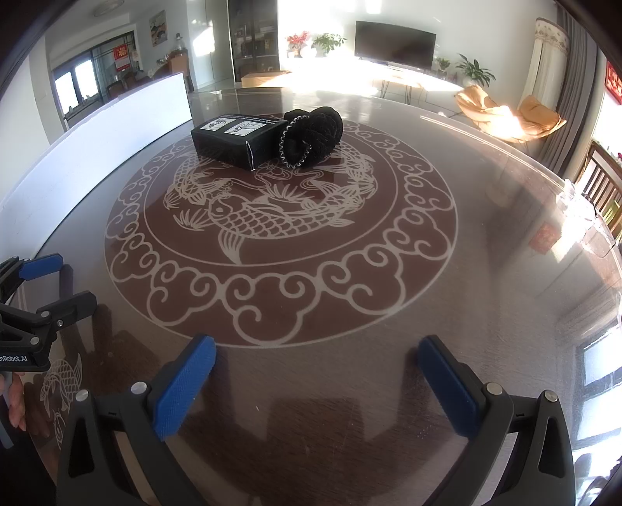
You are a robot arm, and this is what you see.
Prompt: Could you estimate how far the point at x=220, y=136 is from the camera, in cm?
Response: 19.1

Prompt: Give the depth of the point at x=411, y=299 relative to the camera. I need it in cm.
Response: 12.7

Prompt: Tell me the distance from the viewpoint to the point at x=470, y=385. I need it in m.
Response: 0.064

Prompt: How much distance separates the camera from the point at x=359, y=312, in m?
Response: 0.123

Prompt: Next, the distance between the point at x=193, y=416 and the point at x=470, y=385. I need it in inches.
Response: 4.8

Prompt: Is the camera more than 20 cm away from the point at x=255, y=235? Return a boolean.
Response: False

